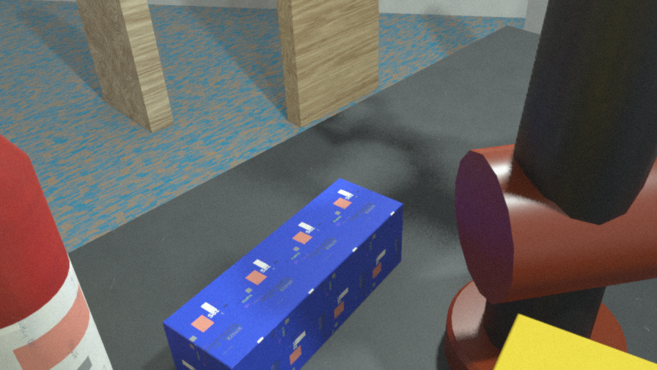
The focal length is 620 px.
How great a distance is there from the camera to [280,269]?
1.676 ft

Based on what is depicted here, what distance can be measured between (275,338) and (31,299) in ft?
0.579

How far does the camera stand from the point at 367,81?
257.1 cm

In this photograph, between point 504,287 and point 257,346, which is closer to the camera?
point 504,287

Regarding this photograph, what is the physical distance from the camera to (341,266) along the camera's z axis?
0.516 meters

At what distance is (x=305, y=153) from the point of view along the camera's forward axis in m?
0.787

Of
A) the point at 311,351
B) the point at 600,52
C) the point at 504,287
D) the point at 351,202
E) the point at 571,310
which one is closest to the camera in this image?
the point at 600,52

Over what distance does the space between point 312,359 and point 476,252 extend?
17.8 centimetres

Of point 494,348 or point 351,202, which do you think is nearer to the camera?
point 494,348

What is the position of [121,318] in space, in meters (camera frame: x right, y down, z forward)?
(-0.193, 0.124, 0.573)

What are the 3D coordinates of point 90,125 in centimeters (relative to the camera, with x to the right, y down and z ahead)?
(-96.1, -23.8, 248.6)

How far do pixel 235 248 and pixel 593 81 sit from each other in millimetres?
420

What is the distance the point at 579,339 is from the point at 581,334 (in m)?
0.199

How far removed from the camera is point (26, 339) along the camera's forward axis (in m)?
0.376

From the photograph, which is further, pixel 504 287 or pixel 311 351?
pixel 311 351

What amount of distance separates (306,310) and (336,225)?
9.2cm

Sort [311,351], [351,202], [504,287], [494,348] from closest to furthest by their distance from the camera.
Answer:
[504,287], [494,348], [311,351], [351,202]

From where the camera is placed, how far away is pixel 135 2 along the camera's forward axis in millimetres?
2146

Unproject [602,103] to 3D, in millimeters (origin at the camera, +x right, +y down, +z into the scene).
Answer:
(144, -43, 322)

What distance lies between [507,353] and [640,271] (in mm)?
184

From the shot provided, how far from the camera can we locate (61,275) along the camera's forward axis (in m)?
0.389

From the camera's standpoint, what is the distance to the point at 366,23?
2.424m

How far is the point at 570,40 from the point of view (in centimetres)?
31.6
